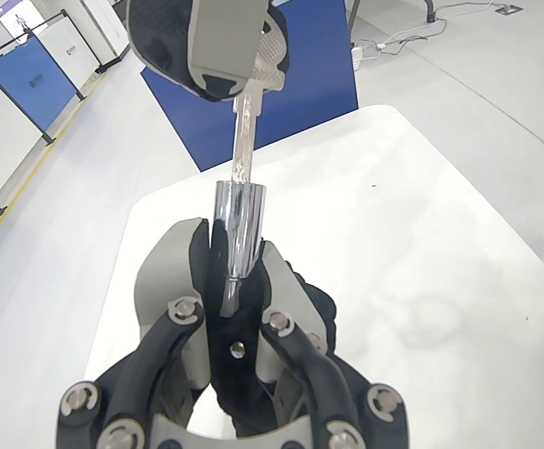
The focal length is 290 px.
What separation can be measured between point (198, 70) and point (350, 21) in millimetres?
2489

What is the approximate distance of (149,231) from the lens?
582mm

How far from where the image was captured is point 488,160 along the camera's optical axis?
4.097 ft

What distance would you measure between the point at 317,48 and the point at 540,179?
1.033 meters

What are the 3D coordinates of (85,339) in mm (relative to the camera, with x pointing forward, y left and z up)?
(1222, 864, -531)

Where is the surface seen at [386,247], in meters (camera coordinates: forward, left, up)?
(0.394, -0.147, -0.030)

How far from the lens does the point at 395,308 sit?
1.100 feet

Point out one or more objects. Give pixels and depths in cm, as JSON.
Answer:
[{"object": "lock", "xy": [238, 214], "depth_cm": 11.2}, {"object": "table", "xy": [410, 214], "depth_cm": 41.8}, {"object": "key", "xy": [246, 132], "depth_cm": 11.3}]

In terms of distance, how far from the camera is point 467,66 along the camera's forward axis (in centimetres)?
169.8

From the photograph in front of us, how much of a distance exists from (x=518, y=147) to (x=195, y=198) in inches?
51.90

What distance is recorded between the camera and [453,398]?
10.26 inches

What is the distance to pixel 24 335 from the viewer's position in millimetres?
1369

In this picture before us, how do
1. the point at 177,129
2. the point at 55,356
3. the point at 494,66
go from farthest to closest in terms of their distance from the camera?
1. the point at 494,66
2. the point at 55,356
3. the point at 177,129

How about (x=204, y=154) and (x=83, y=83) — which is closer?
(x=204, y=154)

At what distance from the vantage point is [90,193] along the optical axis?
7.246 ft

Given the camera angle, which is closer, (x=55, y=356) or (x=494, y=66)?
(x=55, y=356)

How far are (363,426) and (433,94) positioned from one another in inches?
75.14

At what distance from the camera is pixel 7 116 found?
310.2cm
